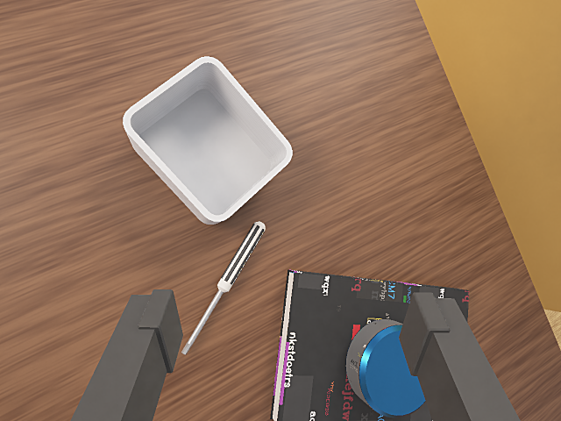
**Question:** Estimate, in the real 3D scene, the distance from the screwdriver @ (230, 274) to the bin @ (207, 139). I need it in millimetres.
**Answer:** 135 millimeters

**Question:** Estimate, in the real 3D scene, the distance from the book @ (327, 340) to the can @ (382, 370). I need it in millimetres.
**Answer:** 57 millimeters

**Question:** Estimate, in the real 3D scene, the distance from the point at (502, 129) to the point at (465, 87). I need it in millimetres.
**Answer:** 116 millimeters

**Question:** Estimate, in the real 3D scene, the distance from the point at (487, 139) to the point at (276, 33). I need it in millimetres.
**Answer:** 559 millimeters

